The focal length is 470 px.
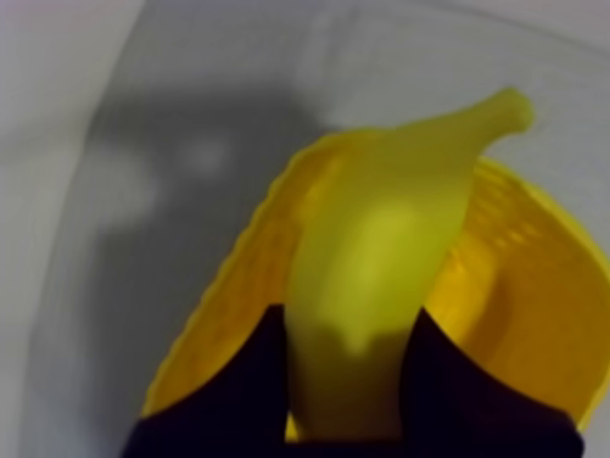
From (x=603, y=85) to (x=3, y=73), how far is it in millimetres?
520

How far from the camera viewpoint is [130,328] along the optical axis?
329mm

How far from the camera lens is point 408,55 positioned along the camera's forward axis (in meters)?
0.325

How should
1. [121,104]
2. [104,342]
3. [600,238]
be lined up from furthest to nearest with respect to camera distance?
[121,104] → [104,342] → [600,238]

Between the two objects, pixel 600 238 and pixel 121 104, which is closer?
pixel 600 238

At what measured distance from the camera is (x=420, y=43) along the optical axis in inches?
12.78

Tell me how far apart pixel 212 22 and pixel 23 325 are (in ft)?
0.977

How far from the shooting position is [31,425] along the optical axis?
330 millimetres

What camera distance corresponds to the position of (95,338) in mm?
333

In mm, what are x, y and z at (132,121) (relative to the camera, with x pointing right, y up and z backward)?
(-139, 86, -352)

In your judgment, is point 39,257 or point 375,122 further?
point 39,257

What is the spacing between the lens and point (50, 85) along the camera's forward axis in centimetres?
35.4

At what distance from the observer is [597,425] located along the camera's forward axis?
0.906 ft

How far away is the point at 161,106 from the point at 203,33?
0.069 metres

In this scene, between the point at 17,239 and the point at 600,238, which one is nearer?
the point at 600,238

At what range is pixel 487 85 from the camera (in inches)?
12.43

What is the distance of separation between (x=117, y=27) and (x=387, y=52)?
236mm

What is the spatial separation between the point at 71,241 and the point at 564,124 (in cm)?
39.3

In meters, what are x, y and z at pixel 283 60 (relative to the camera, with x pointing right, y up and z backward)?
(-0.017, 0.126, -0.337)

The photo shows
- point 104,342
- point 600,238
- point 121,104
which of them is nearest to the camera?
point 600,238

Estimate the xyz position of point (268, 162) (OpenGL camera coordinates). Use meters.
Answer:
(-0.026, 0.047, -0.329)

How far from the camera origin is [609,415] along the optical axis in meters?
0.275

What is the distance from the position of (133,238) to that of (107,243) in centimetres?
2.4
